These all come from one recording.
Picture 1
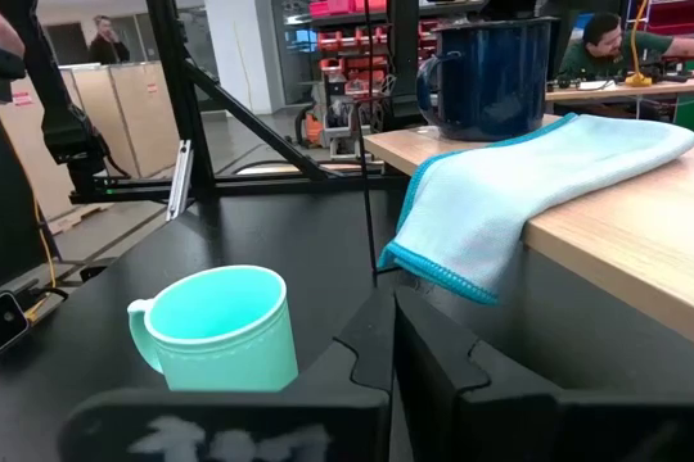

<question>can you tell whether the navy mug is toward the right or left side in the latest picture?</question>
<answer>Right.</answer>
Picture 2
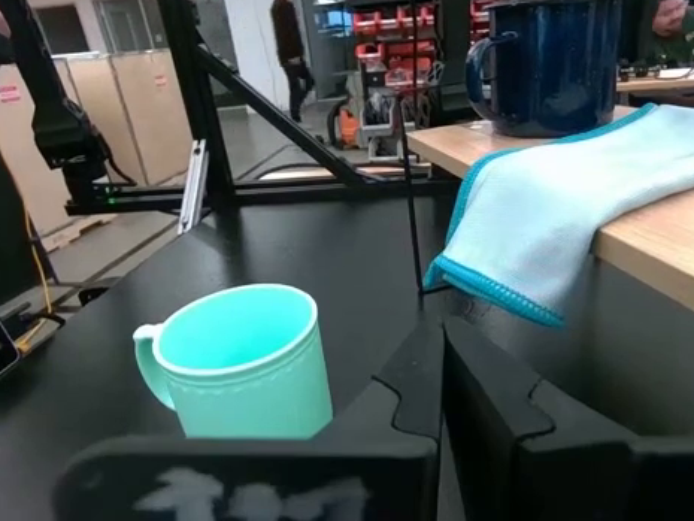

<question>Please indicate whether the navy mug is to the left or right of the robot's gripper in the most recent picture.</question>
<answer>Right.</answer>
